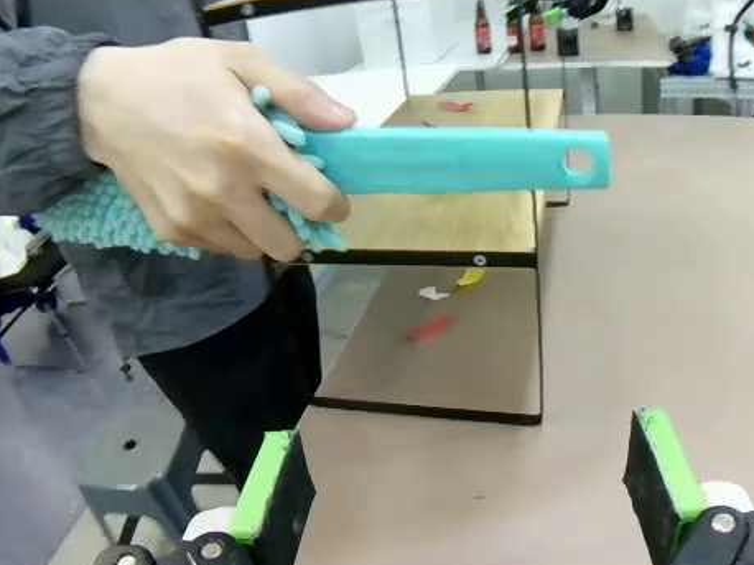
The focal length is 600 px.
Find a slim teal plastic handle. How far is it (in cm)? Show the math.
Position in the image: (422, 160)
Endpoints: (323, 160), (609, 160)
Size in the image = 609 - 323 = 286 px
True size: about 12.4 cm
Distance from the camera = focal length * true size / size in the image = 600 * 12.4 / 286 = 26.0 cm
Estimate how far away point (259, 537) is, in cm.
9.9
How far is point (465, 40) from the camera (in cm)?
237.4
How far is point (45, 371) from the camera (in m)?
1.96
